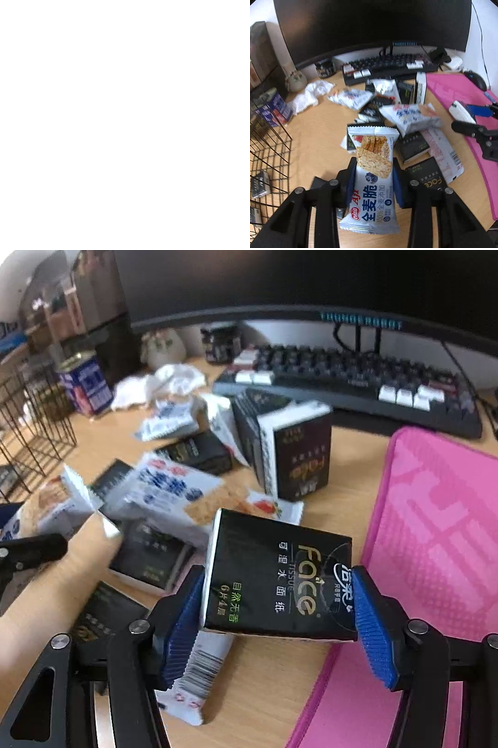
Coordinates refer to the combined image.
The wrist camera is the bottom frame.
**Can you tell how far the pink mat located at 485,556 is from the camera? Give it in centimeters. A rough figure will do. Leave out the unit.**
14

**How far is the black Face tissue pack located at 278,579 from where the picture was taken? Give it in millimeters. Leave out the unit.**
101

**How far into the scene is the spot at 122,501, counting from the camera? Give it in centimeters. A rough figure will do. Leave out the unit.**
16

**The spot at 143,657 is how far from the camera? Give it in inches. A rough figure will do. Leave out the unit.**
3

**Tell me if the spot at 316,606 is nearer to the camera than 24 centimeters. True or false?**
True

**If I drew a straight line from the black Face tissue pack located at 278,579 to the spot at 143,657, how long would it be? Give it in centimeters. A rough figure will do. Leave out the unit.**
5

